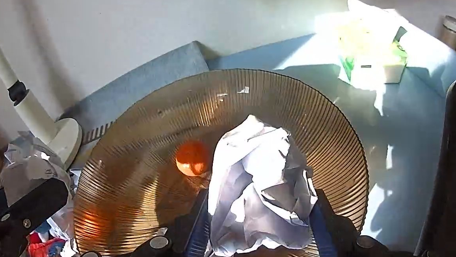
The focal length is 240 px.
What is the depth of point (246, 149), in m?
0.107
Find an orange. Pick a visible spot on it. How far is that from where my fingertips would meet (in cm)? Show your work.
Where the fingertips would meet: pixel (260, 199), depth: about 12.9 cm
Orange: pixel (191, 158), depth: about 25.6 cm
Forward = object depth - fingertip depth = 25.6 - 12.9 = 12.7 cm
Right of the fingertips: about -7.4 cm
Down from the fingertips: about -0.9 cm
Distance = sqrt(forward^2 + right^2 + down^2) = sqrt(12.7^2 + (-7.4)^2 + (-0.9)^2) = 14.7 cm
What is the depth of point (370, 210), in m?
0.232
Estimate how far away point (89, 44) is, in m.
0.331
